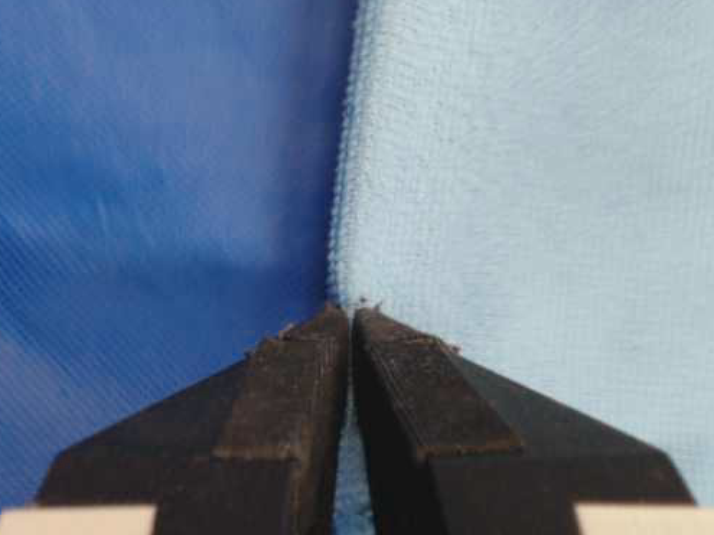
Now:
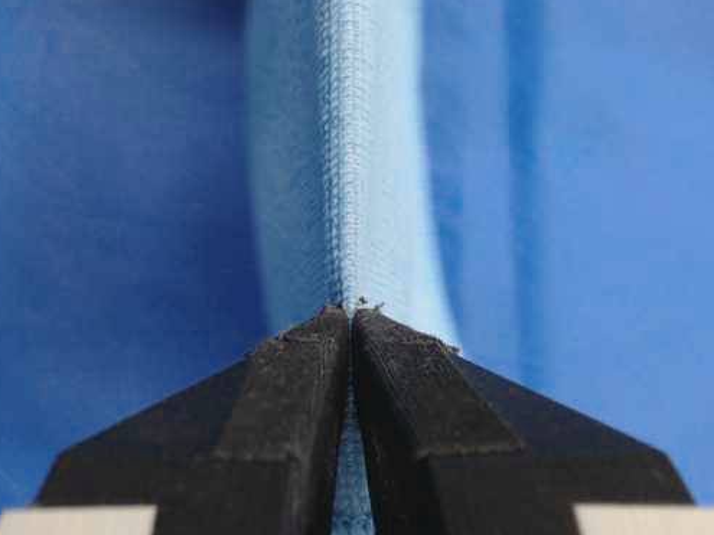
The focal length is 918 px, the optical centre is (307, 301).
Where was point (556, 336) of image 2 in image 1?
out of view
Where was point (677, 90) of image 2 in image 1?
out of view
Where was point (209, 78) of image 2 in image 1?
out of view
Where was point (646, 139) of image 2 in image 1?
out of view
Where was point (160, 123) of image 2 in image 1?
out of view
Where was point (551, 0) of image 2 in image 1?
out of view
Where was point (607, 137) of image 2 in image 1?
out of view
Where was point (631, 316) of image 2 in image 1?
out of view
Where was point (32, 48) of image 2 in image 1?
out of view
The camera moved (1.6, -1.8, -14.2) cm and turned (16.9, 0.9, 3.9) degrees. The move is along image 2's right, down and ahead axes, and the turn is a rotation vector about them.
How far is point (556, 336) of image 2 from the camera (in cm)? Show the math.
Same point in image 1: out of view, so can't triangulate
Estimated depth ≈ 32.6 cm
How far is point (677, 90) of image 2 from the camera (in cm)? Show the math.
Same point in image 1: out of view, so can't triangulate
Estimated depth ≈ 35.6 cm
